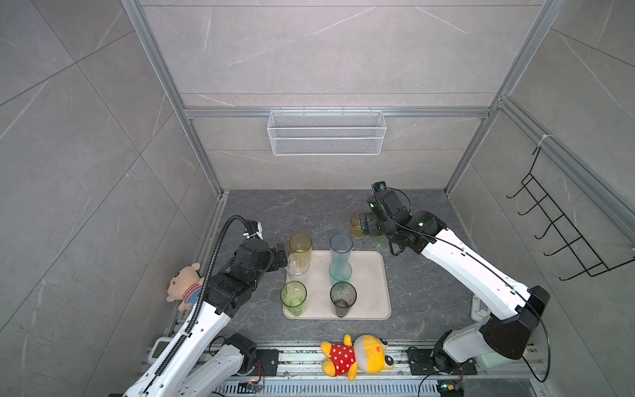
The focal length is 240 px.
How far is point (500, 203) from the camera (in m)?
0.946
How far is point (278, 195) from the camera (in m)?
1.223
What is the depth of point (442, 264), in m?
0.488
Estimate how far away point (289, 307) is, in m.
0.733
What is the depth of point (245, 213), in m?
1.144
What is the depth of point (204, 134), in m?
1.030
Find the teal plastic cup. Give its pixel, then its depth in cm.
(337, 273), 91.6 cm
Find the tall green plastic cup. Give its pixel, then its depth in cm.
(293, 298), 85.2 cm
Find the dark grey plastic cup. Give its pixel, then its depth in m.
(343, 294), 0.716 m
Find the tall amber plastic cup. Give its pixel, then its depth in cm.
(300, 252), 85.2 cm
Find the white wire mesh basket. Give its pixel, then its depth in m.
(289, 134), 0.906 m
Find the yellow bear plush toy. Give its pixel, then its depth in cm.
(369, 354), 69.1 cm
